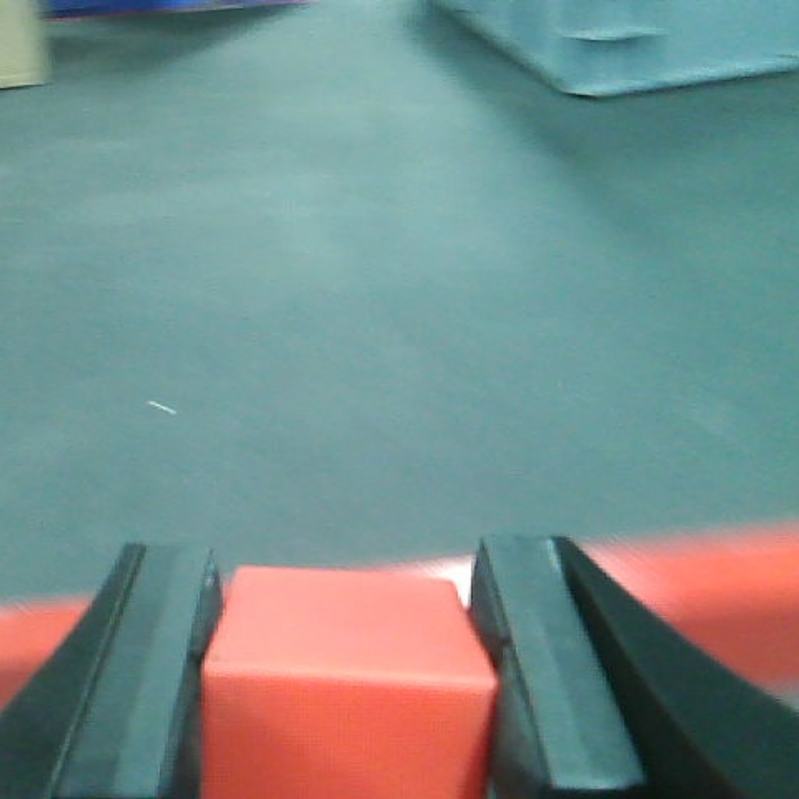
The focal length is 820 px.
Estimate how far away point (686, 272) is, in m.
0.682
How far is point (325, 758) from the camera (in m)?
0.087
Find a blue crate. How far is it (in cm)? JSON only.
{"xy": [596, 49], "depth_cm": 92.6}
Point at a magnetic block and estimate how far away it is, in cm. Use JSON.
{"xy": [348, 681], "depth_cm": 8.6}
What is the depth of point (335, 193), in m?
0.831
